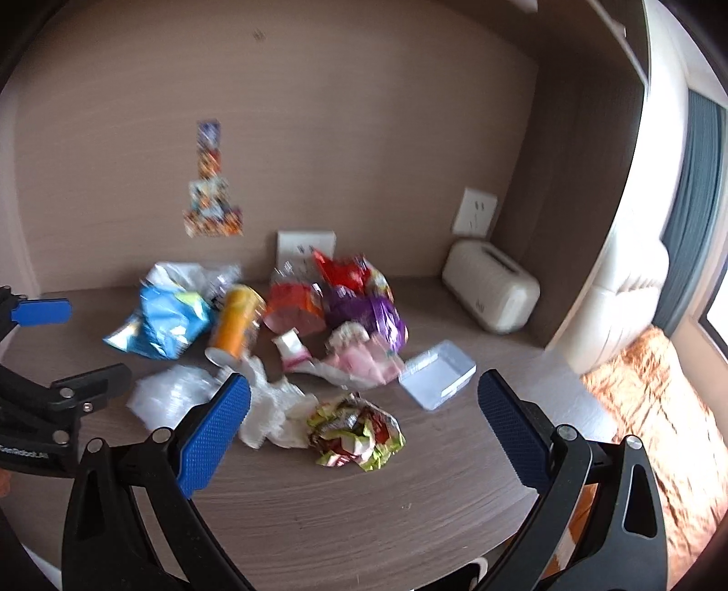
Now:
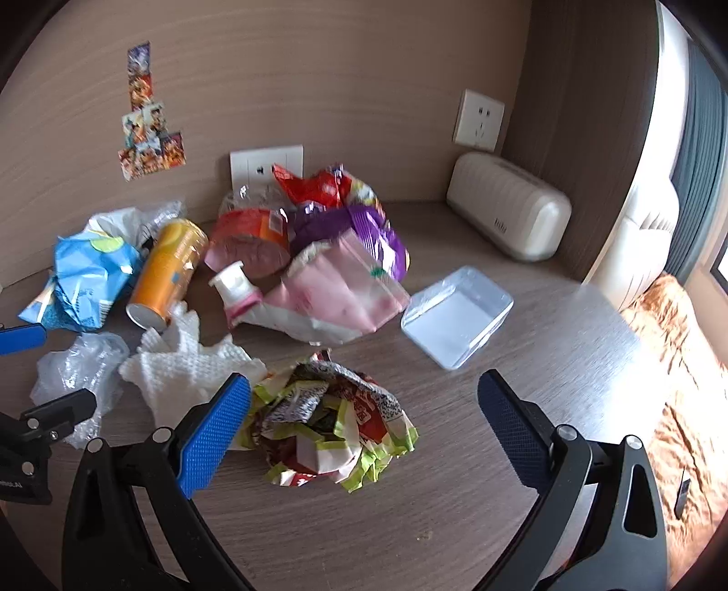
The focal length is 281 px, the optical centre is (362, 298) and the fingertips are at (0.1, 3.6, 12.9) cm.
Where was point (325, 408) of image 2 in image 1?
[358, 422]
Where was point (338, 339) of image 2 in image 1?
[363, 387]
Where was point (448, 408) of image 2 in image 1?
[424, 432]
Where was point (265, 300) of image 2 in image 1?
[319, 360]
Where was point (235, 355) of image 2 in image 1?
[293, 390]
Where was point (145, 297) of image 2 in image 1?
[224, 344]
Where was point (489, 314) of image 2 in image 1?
[459, 374]
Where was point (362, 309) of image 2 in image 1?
[379, 371]
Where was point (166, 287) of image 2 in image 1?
[239, 338]
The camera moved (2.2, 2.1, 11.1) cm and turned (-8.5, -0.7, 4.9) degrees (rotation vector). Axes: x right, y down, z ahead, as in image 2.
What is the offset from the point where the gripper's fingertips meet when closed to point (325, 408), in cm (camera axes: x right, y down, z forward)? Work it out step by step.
In image 1: (358, 422)
Lens distortion: too large to triangulate
Depth by eye ≈ 11.3 cm
Right of the camera ≈ -1.6 cm
Down from the camera ≈ 4.7 cm
Offset = (right, down, depth) - fingertips = (-1.6, 4.7, 11.3) - (0.1, 3.6, 12.9) = (-1.7, 1.1, -1.6) cm
Between the fingers? yes
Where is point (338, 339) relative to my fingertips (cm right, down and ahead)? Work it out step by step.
In image 1: (363, 387)
Lens distortion: small
Corrected for the turn = (363, 387) rotated by (8.5, 0.7, -4.9) degrees = (372, 342)
Shift in x = 372 - 338 = 34 px
Pixels from centre = 372 - 362 = 10 px
Depth = (focal length · move right - pixels from centre · move ahead) / shift = (281 · 2.2 - 10 · 11.1) / 34 = (618.2 - 111) / 34 = 507.2 / 34 = 14.9 cm
Right of the camera = (x - centre x) · depth / focal length = (338 - 362) · 14.9 / 281 = -1.3 cm
Down from the camera = (y - centre y) · depth / focal length = (339 - 298) · 14.9 / 281 = 2.2 cm
Offset = (right, down, depth) - fingertips = (-1.3, 2.2, 14.9) - (0.1, 3.6, 12.9) = (-1.4, -1.4, 2.0) cm
Between the fingers? no
